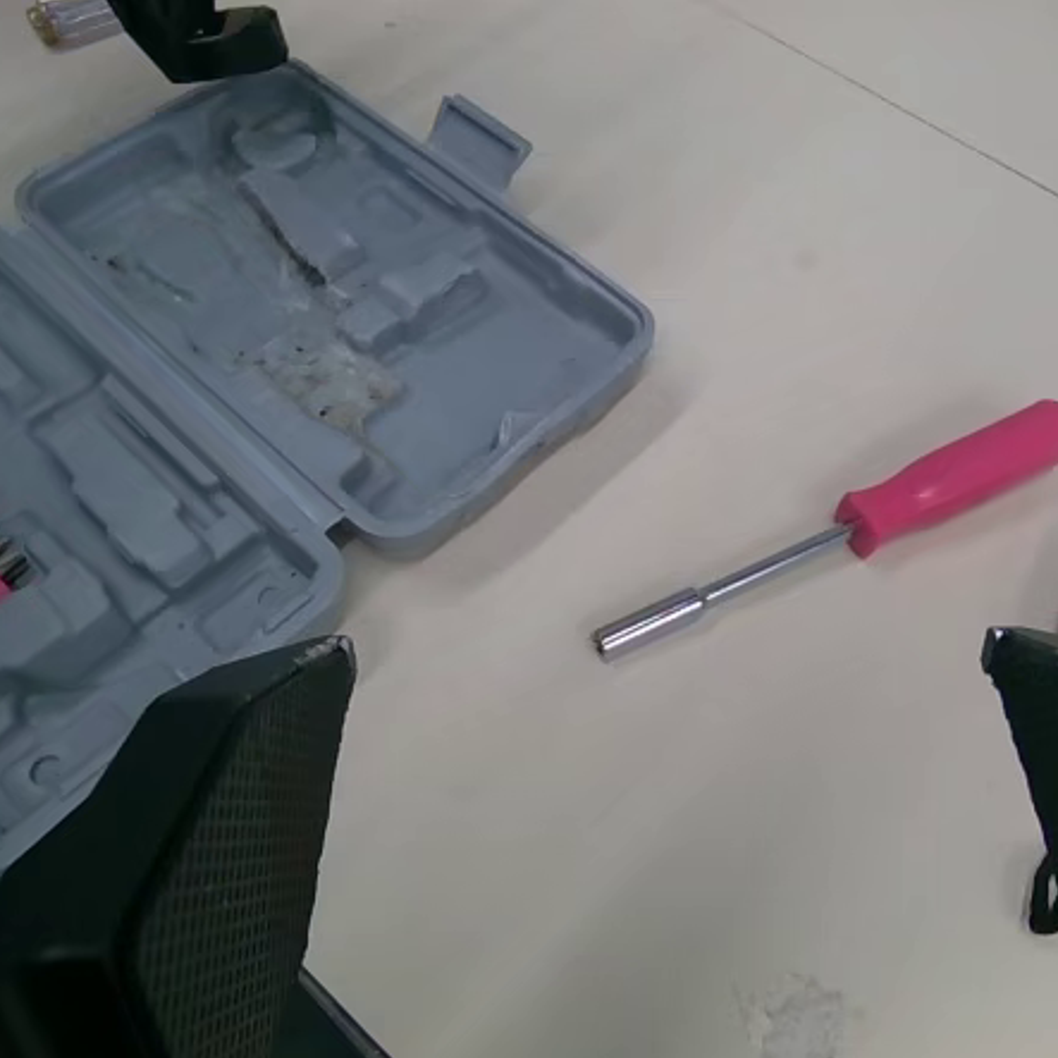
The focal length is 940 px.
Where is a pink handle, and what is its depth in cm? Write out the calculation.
Pixel: (982, 464)
Endpoints: (946, 448), (975, 505)
Apparent size = sqrt((975 - 946)**2 + (505 - 448)**2) = 64 px
True size ~ 2.1 cm
Distance from the camera = focal length * true size / apparent size = 940 * 2.1 / 64 = 30.8 cm
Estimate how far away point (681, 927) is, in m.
0.25
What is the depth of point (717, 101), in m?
0.43
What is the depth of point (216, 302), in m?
0.33
